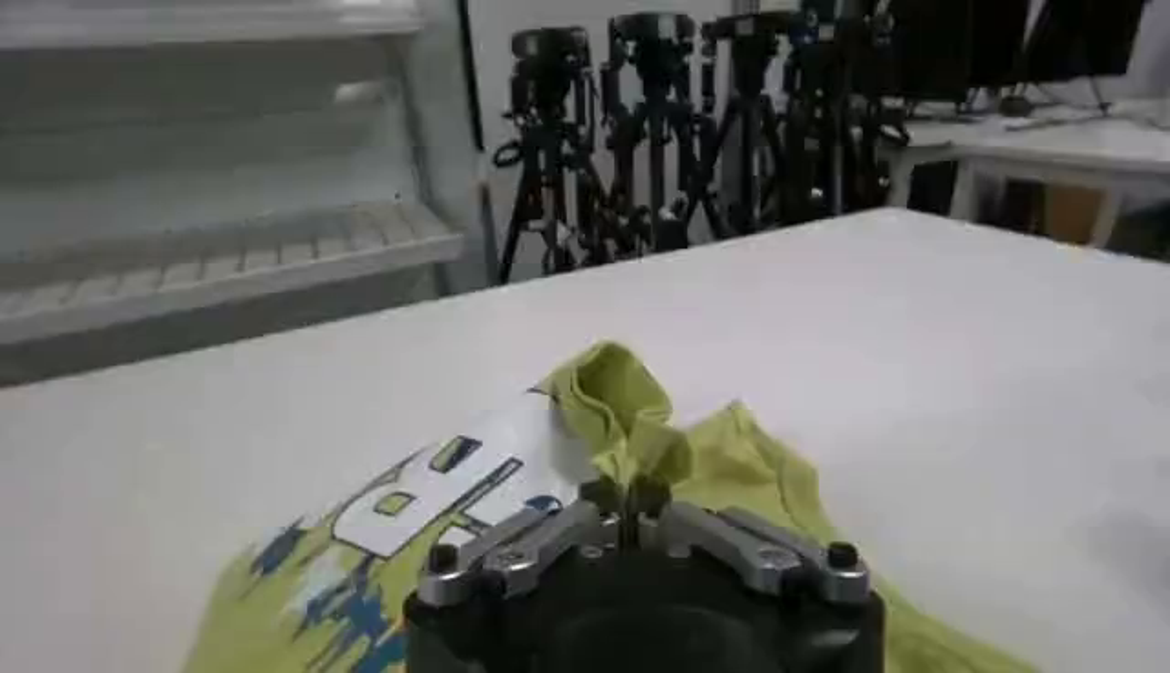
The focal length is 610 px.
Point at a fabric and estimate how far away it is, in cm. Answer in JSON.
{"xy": [302, 611], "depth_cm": 25.4}
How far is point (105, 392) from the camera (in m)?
0.471
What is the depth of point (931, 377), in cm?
42.6
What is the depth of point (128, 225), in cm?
114.1
